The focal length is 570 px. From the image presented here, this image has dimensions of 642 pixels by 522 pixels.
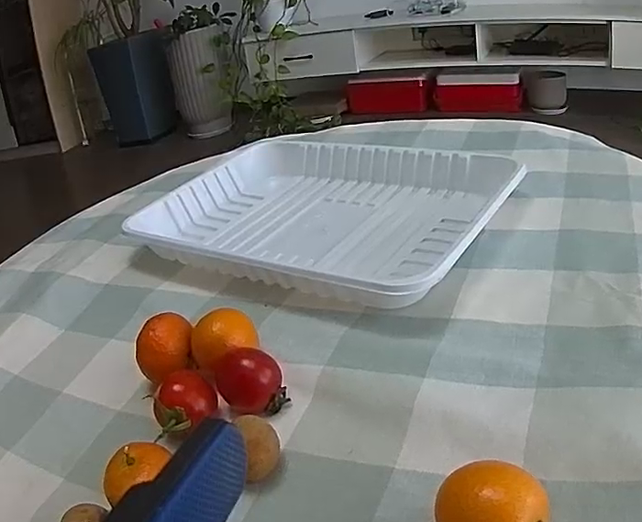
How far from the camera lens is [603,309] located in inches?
10.98

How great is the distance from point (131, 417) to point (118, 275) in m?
0.169

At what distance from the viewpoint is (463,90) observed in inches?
83.71

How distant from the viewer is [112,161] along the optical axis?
2623 millimetres

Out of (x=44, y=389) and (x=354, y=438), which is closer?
(x=354, y=438)

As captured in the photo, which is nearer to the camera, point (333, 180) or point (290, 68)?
point (333, 180)

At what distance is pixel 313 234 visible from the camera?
424mm

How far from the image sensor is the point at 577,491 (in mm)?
188

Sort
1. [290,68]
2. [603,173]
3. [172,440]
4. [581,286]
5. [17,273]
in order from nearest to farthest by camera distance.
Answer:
[172,440]
[581,286]
[603,173]
[17,273]
[290,68]

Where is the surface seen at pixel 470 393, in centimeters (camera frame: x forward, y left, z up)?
(25.0, -6.8, -6.2)

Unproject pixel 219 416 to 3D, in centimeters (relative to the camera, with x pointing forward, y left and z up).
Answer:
(27.1, 5.3, -7.5)

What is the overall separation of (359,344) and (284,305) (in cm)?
6.9

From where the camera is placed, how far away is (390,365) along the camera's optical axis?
278mm

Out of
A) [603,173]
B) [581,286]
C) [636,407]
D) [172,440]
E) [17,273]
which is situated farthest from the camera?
[17,273]

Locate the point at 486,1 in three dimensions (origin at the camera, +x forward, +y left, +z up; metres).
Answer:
(2.098, -0.638, 1.091)

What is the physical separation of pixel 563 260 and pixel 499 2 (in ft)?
6.976

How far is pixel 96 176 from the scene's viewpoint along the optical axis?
247.7 centimetres

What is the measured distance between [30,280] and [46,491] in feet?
0.827

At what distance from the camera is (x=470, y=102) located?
2.142 m

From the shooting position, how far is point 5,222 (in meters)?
2.281

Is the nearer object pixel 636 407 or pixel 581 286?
pixel 636 407

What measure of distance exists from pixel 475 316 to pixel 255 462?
14.8 cm

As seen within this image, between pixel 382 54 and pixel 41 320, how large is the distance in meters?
2.161
